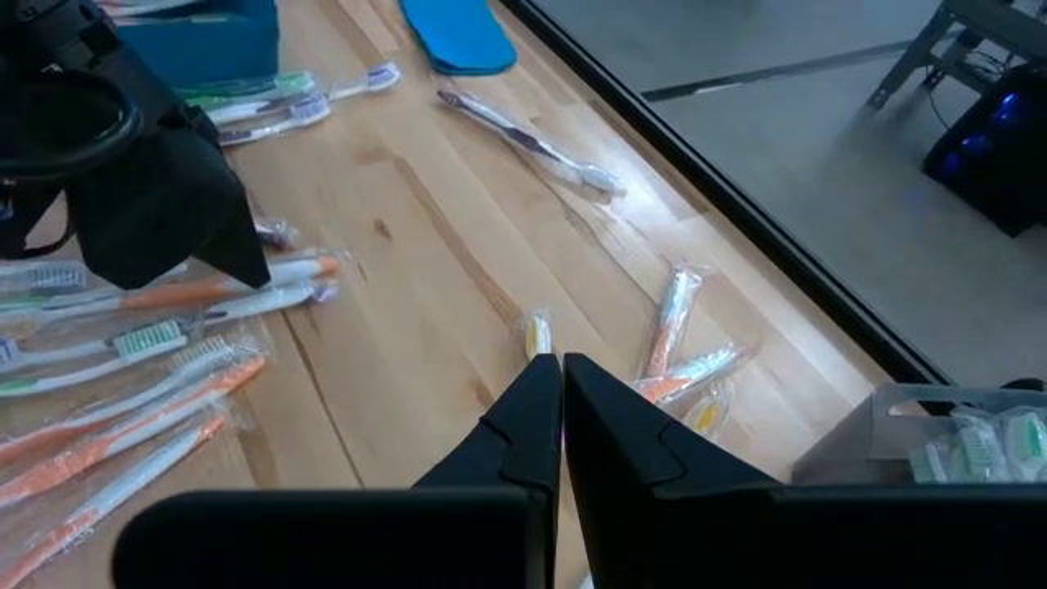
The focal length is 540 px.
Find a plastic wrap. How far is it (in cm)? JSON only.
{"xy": [579, 172], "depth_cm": 46.0}
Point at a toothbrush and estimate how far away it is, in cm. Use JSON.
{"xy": [143, 473], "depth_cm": 25.0}
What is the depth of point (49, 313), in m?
0.288
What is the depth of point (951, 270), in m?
1.956
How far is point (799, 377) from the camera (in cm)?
37.3
